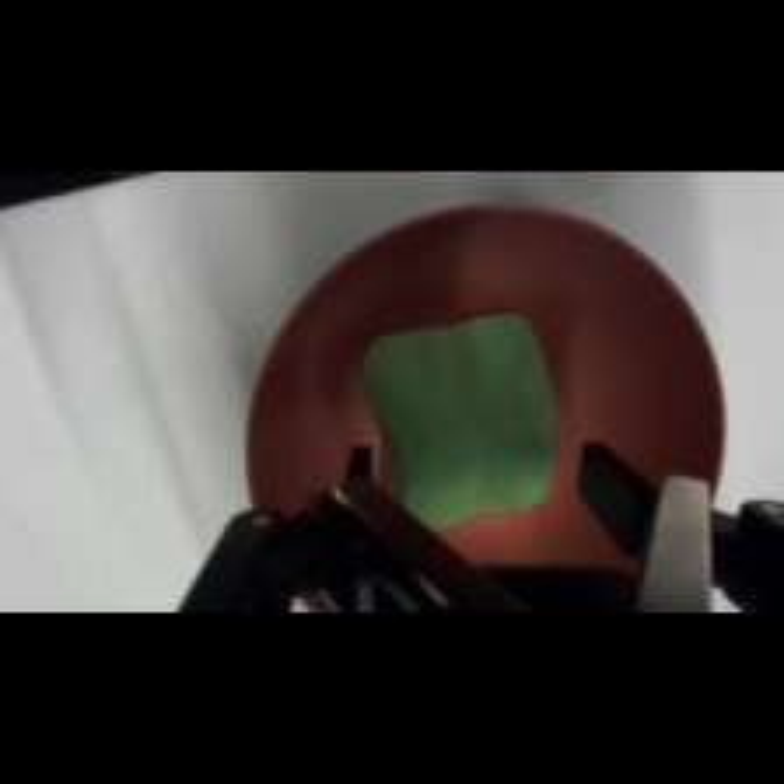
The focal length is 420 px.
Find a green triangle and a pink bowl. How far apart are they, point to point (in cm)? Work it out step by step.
Green triangle: at (463, 421), depth: about 18.2 cm
Pink bowl: at (299, 376), depth: about 16.3 cm
Gap across the image: about 6.9 cm
Depth gap = 18.2 - 16.3 = 1.9 cm
Total distance = sqrt(gap across the image^2 + depth gap^2) = sqrt(6.9^2 + 1.9^2) = 7.2 cm
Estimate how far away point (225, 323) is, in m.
0.194
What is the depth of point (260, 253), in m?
0.190
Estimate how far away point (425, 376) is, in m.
0.182
